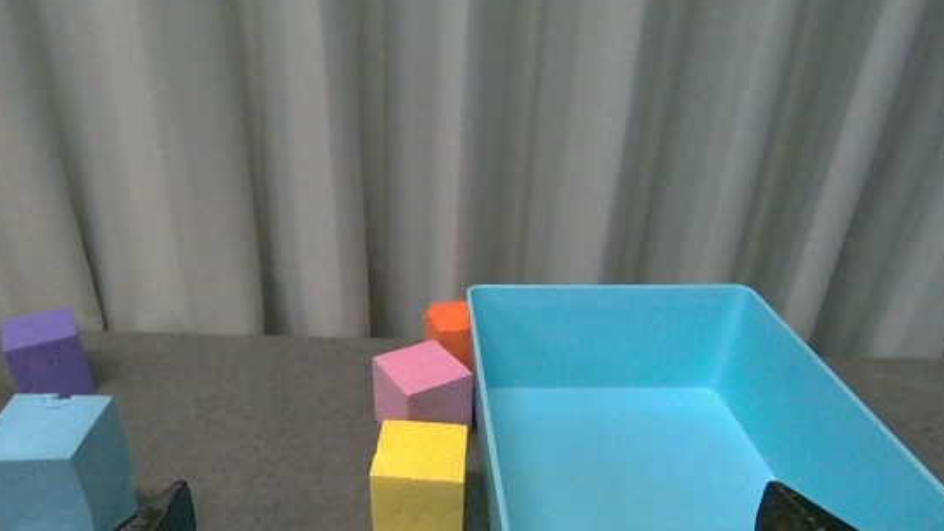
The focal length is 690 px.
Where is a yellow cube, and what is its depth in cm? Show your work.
Position in the image: (417, 468)
Edge pixels: (370, 482), (463, 487)
Apparent size = √((463 - 370)² + (487 - 482)²) = 93 px
True size ≈ 5.9 cm
Distance = focal length · true size / apparent size = 690 · 5.9 / 93 = 43.8 cm
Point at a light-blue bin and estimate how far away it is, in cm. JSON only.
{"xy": [643, 407], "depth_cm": 60.1}
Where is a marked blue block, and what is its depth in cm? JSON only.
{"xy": [50, 466], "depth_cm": 37.4}
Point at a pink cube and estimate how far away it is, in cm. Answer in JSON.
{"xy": [422, 385], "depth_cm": 52.2}
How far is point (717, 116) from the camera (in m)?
0.619
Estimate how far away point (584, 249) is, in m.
0.674
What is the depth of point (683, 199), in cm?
67.4
